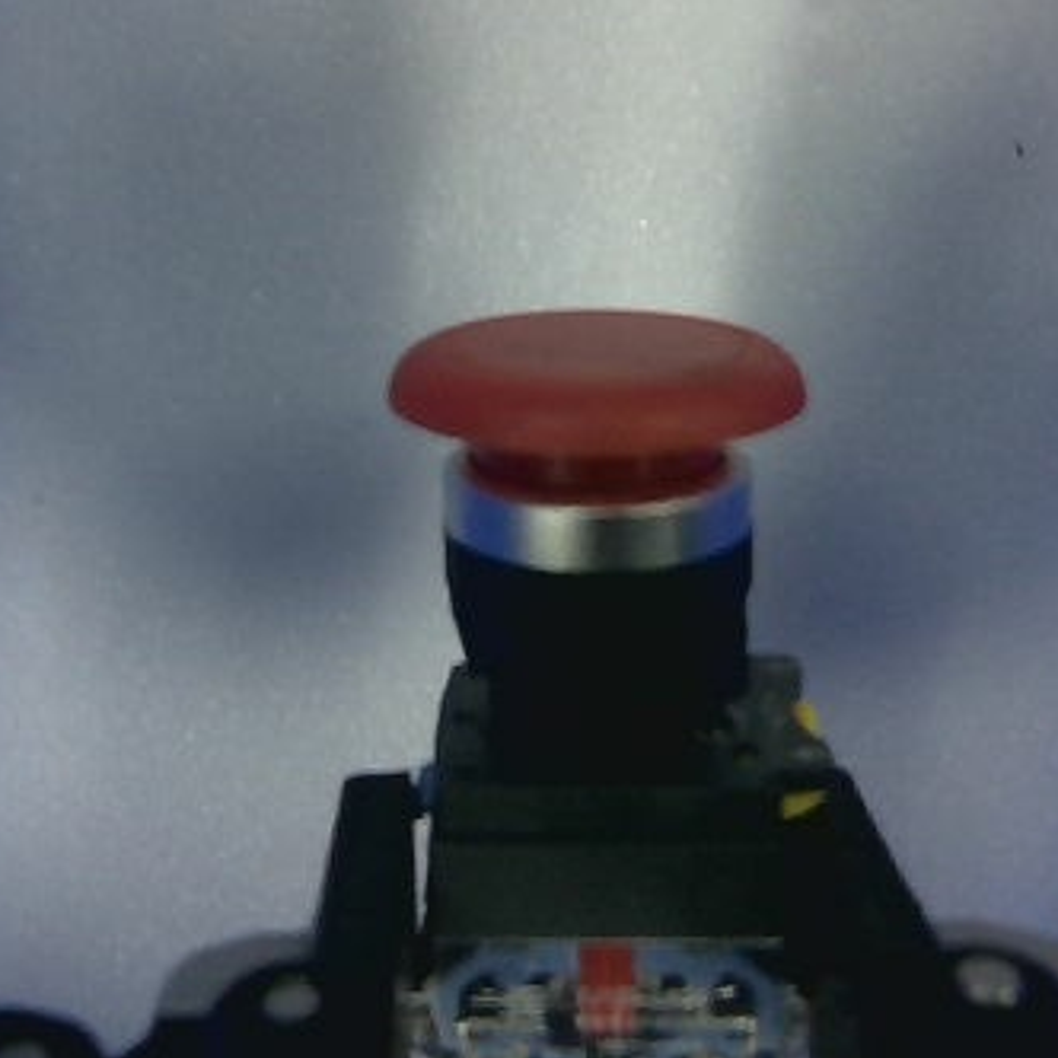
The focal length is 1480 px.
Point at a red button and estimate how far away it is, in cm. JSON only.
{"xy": [575, 403], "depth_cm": 15.3}
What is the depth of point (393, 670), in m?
0.205
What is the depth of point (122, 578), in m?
0.197
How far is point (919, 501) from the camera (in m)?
0.204
